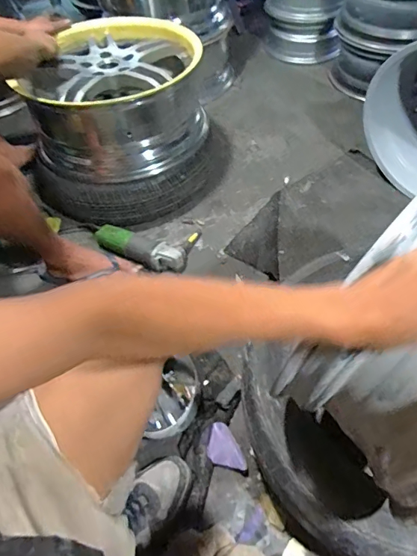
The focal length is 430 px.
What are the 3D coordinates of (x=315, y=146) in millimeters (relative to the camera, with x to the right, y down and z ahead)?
(346, -425, 1311)

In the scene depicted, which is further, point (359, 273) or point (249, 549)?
point (249, 549)

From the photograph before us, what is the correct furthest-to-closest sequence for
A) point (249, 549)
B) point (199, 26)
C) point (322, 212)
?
point (199, 26) > point (322, 212) > point (249, 549)

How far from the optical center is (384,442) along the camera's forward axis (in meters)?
0.481

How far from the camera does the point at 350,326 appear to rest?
393 mm

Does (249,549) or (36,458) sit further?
(249,549)

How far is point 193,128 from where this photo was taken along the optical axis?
1160 millimetres

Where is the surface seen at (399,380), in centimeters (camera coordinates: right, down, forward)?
(20.2, 10.6, 44.9)

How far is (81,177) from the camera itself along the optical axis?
1.151 meters

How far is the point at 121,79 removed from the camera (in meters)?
1.061

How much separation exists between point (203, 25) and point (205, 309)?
54.90 inches

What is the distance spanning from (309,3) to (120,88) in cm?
98.3

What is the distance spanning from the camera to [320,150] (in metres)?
1.300

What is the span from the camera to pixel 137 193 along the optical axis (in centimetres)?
113.1

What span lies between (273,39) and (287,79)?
18.8 cm

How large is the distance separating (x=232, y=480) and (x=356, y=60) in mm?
1526

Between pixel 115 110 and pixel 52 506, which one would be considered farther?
pixel 115 110

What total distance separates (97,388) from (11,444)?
3.97 inches

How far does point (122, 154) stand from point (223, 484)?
774 millimetres

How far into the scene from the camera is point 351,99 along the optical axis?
4.639ft

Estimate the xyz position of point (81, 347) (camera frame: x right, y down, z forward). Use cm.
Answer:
(-9.9, 5.3, 35.6)

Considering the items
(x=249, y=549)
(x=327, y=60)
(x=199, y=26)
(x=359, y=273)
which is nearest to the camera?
(x=359, y=273)

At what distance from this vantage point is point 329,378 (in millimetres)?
489
